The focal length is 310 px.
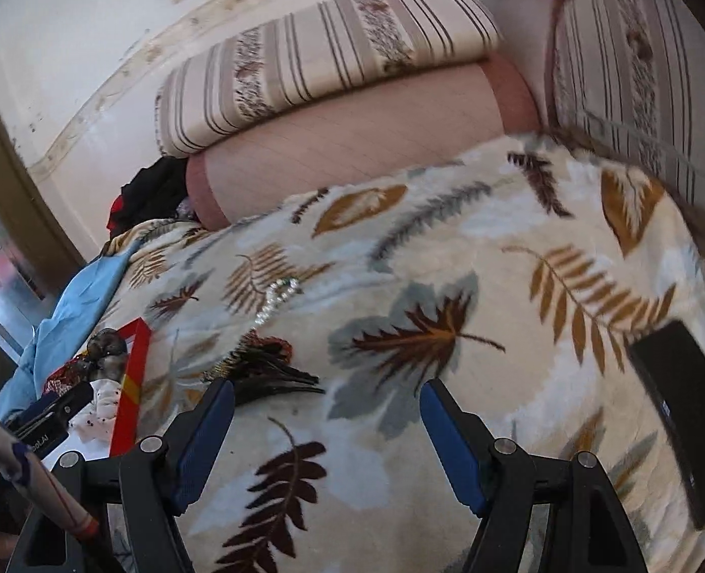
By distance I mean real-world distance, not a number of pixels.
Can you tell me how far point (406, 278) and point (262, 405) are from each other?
7.25 inches

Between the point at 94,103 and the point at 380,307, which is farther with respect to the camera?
the point at 94,103

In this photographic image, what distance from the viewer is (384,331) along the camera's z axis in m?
0.270

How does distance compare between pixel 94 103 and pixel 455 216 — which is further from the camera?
pixel 94 103

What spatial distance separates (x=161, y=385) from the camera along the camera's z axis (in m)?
0.297

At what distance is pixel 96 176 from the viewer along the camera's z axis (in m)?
0.863

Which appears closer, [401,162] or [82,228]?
[401,162]

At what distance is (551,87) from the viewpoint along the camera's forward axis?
0.431m

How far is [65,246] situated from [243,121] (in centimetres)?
113.9

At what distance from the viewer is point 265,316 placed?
1.075ft

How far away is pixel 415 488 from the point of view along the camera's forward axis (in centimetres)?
15.9

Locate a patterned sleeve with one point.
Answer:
(40, 483)

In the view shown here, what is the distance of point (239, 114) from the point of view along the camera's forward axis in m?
0.502

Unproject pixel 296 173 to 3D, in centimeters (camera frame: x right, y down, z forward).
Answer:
(-11.0, -22.9, 59.4)

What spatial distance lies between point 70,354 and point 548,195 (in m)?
0.852

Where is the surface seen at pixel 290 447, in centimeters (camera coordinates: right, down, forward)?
(-4.5, 12.1, 20.8)

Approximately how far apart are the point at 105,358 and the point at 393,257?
39.4cm

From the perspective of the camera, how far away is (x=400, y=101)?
0.507m
